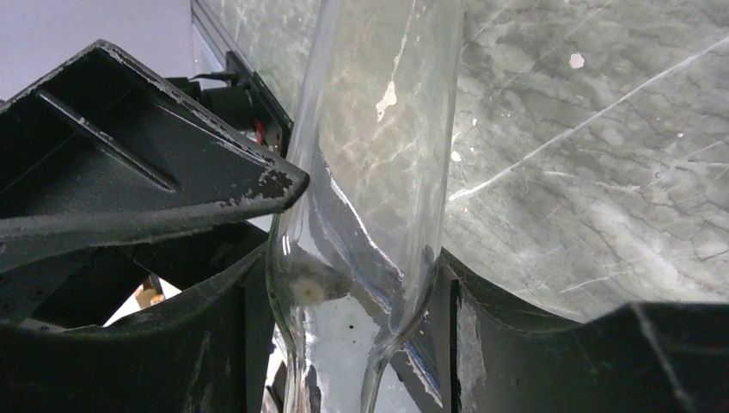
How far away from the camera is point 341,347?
0.106 m

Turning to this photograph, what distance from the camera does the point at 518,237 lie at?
0.230 m

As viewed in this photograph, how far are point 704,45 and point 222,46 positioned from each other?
1.996 feet

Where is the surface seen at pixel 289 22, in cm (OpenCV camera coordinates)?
(-8.7, -19.3, 39.3)

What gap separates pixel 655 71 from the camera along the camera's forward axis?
153 mm

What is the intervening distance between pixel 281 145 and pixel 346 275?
1.297 feet

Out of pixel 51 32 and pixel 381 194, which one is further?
pixel 51 32

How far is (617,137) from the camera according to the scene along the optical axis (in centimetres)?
17.1

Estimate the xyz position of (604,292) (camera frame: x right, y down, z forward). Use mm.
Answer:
(123, 46, 195)

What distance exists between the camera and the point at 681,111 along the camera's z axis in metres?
0.150

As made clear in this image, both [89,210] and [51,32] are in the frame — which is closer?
[89,210]

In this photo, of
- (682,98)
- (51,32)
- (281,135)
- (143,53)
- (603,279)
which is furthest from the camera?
(143,53)

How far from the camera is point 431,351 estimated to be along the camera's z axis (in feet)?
1.102

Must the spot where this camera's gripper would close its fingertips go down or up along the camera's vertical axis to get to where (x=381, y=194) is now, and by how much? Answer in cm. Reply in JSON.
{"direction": "up", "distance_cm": 2.2}

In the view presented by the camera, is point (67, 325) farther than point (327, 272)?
Yes

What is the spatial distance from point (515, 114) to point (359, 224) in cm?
14.6

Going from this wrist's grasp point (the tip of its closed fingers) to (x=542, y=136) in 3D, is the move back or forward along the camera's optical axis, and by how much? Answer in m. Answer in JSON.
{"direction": "forward", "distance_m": 0.051}

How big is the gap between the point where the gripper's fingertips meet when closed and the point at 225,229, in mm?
89

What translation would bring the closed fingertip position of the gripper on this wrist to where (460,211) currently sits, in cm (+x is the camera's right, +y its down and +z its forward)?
(6.9, -1.4, 11.6)

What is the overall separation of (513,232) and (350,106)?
16.2 cm

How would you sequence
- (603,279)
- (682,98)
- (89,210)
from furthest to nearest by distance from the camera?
(603,279)
(682,98)
(89,210)

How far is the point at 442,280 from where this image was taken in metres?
0.107

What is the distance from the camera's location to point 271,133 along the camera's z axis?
1.598 ft

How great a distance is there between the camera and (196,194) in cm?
9.9

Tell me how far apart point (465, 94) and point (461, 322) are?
0.599 ft

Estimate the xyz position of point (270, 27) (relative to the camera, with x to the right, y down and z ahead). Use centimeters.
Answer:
(-11.7, -20.6, 43.2)
